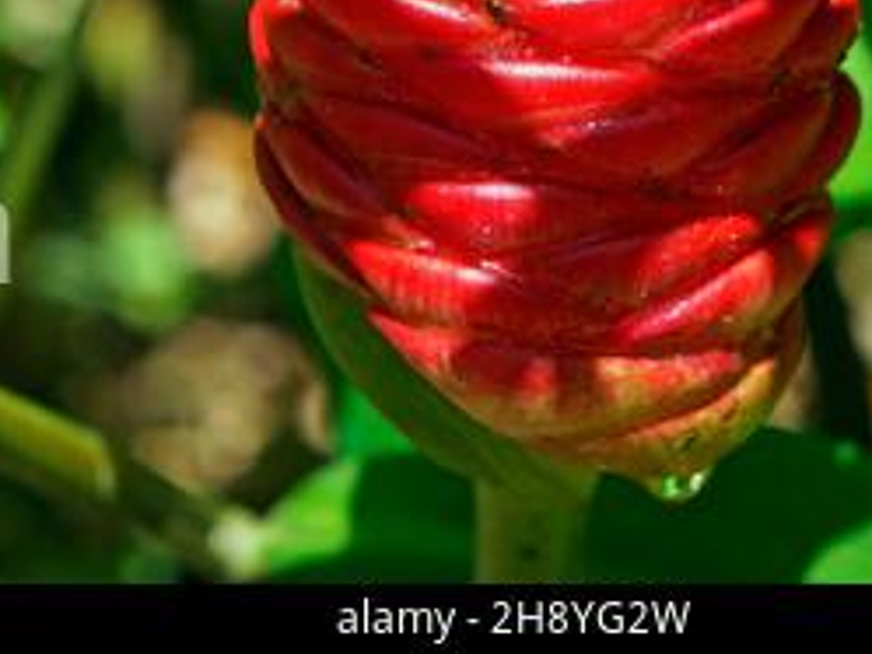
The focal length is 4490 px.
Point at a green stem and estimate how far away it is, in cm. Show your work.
Position in the image: (530, 536)
Edges: (478, 536), (583, 536)
Apparent size = 583 - 478 = 105 px
True size: about 1.1 cm
Depth = focal length * true size / apparent size = 4490 * 1.1 / 105 = 47.0 cm
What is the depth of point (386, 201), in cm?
41.8
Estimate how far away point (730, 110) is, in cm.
41.1
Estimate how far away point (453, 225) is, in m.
0.413
